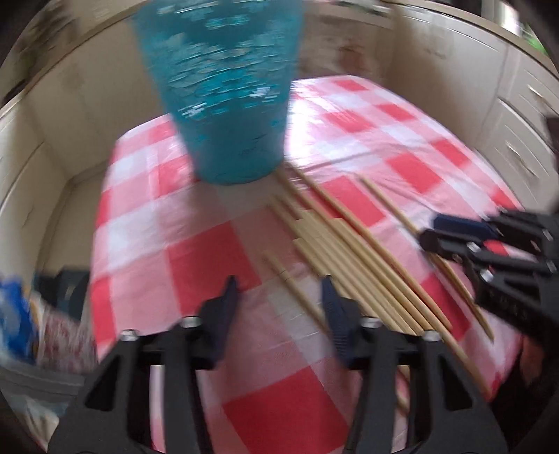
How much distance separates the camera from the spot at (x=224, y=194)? Roughly 7.0 inches
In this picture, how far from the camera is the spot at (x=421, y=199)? Roughly 6.7 inches
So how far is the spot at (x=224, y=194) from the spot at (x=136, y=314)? Roughly 4.7 inches
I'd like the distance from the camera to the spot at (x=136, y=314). Roughly 4.5 inches
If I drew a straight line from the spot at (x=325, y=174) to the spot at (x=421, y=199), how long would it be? Roughly 3.8 inches
